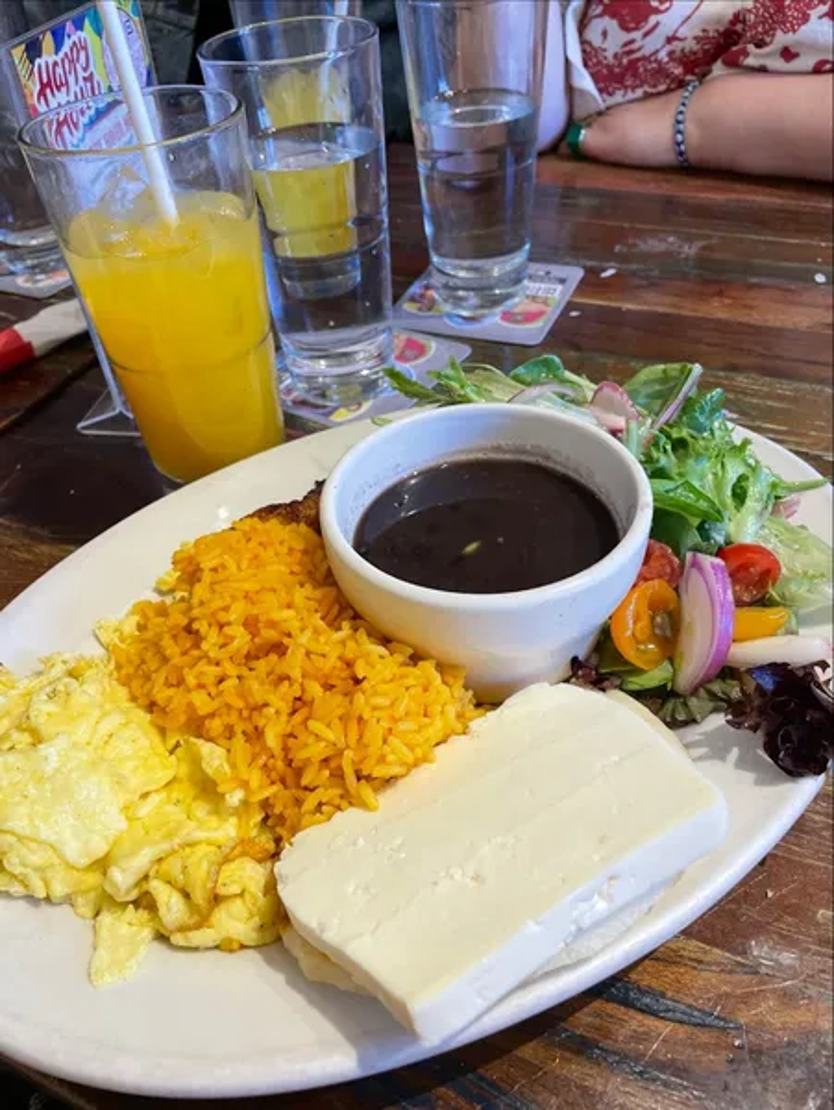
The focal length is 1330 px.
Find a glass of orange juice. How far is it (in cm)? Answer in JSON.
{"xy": [169, 267], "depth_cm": 45.3}
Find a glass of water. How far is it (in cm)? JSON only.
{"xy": [318, 191], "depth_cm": 51.9}
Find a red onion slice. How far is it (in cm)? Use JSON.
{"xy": [703, 622], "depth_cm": 39.4}
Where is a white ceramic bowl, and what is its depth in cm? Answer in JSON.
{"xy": [489, 620], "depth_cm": 36.7}
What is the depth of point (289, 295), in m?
0.55
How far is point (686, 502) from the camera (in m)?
0.42
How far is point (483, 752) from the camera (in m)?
0.36
